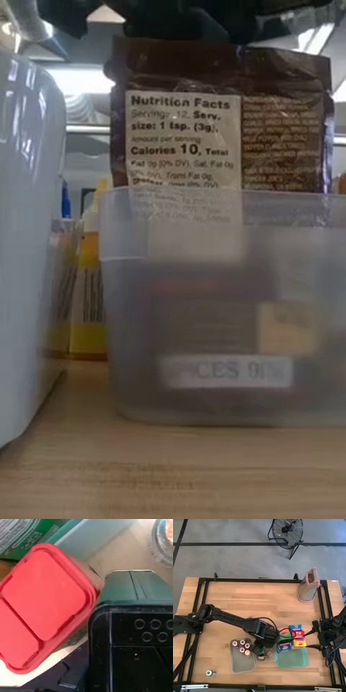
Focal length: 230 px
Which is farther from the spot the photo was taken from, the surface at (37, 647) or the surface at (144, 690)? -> The surface at (37, 647)
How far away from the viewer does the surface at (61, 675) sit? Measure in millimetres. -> 66 mm
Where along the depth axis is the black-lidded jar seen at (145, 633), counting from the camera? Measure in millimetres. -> 61 mm
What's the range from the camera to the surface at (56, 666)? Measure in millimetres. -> 73 mm
